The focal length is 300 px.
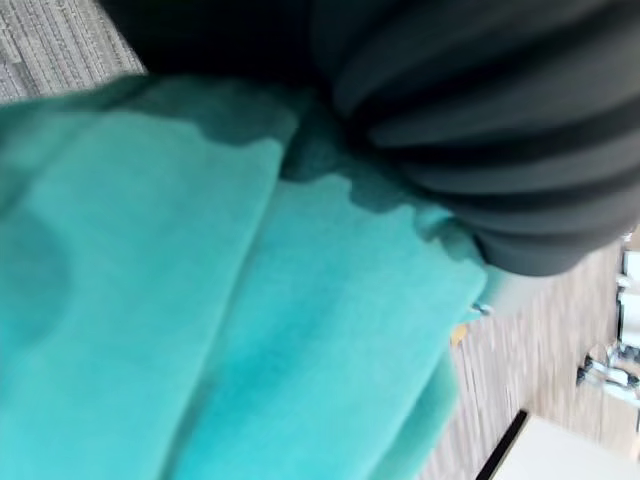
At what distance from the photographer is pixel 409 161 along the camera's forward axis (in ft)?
0.23

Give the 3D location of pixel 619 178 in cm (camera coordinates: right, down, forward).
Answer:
(5.9, -1.4, 6.1)

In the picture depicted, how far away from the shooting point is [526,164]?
59 millimetres

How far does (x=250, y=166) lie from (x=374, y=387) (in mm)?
61

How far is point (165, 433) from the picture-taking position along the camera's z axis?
0.204 ft

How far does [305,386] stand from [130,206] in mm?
53

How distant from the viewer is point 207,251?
6.5 centimetres

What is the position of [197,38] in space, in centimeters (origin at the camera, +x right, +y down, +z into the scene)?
(-3.0, -4.8, 6.9)

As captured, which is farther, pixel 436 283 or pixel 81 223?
pixel 436 283

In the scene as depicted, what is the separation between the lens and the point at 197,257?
0.06 meters

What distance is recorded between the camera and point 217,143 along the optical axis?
0.06 m

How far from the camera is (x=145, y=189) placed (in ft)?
0.20

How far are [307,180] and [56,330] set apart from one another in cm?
5.8

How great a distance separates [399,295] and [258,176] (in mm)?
44

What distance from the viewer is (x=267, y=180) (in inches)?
2.64

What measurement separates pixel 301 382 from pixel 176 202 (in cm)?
4.8

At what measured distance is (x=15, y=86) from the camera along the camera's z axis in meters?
0.51

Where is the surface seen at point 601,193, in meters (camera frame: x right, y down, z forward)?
(0.057, -0.012, 0.063)

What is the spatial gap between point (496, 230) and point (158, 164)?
0.262ft
